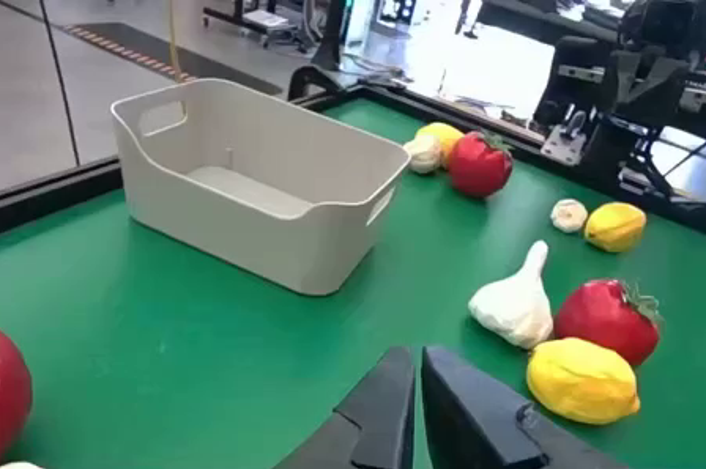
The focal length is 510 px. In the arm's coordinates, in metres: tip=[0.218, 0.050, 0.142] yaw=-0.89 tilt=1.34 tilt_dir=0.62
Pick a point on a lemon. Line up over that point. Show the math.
Lemon: at (582, 380)
Where the gripper would land: below the picture
Gap right in the picture: about 0.149 m
Gap up in the picture: about 0.144 m
Picture right, in the arm's axes = (cos(yaw), sin(yaw)) = (cos(-0.89), sin(-0.89)) = (0.629, -0.777)
Picture up, in the arm's axes = (-sin(yaw), cos(yaw)) = (0.777, 0.629)
Move = gap right * picture right + gap up * picture up = 0.149 * (0.629, -0.777) + 0.144 * (0.777, 0.629) = (0.206, -0.025) m
Goal = tip + move = (0.218, 0.050) + (0.206, -0.025) = (0.424, 0.025) m
Length of the move = sqrt(0.206^2 + (-0.025)^2) = 0.208 m
Lined up to begin with (within 0.02 m)? 0.208 >= 0.02, so no
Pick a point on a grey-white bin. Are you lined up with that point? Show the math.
Grey-white bin: at (257, 180)
Where the gripper would land: below the picture
Gap right in the picture: about -0.086 m
Gap up in the picture: about 0.372 m
Picture right, in the arm's axes = (cos(yaw), sin(yaw)) = (cos(-0.89), sin(-0.89)) = (0.629, -0.777)
Picture up, in the arm's axes = (-sin(yaw), cos(yaw)) = (0.777, 0.629)
Move = gap right * picture right + gap up * picture up = -0.086 * (0.629, -0.777) + 0.372 * (0.777, 0.629) = (0.235, 0.301) m
Goal = tip + move = (0.218, 0.050) + (0.235, 0.301) = (0.453, 0.351) m
Length of the move = sqrt(0.235^2 + 0.301^2) = 0.382 m
Lined up (within 0.02 m)? 0.382 >= 0.02, so no
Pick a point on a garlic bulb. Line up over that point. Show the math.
Garlic bulb: at (509, 304)
Where the gripper would land: below the picture
Gap right in the picture: about 0.119 m
Gap up in the picture: about 0.212 m
Picture right, in the arm's axes = (cos(yaw), sin(yaw)) = (cos(-0.89), sin(-0.89)) = (0.629, -0.777)
Picture up, in the arm's axes = (-sin(yaw), cos(yaw)) = (0.777, 0.629)
Move = gap right * picture right + gap up * picture up = 0.119 * (0.629, -0.777) + 0.212 * (0.777, 0.629) = (0.240, 0.041) m
Goal = tip + move = (0.218, 0.050) + (0.240, 0.041) = (0.458, 0.091) m
Length of the move = sqrt(0.240^2 + 0.041^2) = 0.243 m
Lined up to begin with (within 0.02 m)? 0.243 >= 0.02, so no
